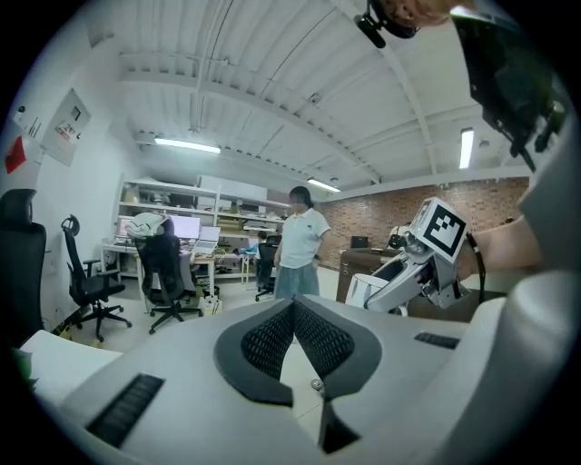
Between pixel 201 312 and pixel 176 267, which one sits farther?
pixel 201 312

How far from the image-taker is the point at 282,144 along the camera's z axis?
2.509m

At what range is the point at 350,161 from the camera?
8.320 ft

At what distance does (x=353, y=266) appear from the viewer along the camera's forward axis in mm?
518

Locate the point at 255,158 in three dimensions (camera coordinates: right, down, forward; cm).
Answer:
(-87.0, -167.8, 300.0)

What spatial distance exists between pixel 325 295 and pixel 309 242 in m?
1.805

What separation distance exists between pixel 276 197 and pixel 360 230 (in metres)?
3.546

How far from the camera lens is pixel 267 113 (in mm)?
1526

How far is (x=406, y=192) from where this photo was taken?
2837 mm

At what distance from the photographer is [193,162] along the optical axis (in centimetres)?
262.8

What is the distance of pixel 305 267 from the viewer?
4.147 ft

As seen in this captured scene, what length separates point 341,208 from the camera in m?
4.436

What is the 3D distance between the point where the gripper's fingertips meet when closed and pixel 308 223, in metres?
1.151

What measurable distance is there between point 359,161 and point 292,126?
1.729 metres

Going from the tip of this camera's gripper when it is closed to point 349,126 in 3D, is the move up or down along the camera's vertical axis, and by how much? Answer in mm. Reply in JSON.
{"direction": "up", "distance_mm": 1706}

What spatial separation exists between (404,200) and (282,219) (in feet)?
10.371

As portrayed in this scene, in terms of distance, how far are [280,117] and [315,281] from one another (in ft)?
6.931

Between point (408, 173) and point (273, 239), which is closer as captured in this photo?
point (273, 239)

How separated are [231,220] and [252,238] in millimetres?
578

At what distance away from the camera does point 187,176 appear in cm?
305.1

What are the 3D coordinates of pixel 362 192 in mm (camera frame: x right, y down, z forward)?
(2077, -1073, 3752)

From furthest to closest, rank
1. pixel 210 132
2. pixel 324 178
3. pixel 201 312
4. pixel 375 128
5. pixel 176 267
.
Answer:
pixel 324 178, pixel 210 132, pixel 375 128, pixel 201 312, pixel 176 267

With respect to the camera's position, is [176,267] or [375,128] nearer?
[176,267]

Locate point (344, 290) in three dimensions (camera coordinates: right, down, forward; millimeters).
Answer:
(232, 271, 563)

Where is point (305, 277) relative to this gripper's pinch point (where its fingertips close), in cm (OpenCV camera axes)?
(11.6, 40.4, 115.0)

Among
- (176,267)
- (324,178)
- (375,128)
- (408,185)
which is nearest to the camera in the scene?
(176,267)

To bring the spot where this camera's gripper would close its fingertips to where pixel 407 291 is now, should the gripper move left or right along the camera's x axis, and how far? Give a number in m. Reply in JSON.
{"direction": "right", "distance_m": 0.136}
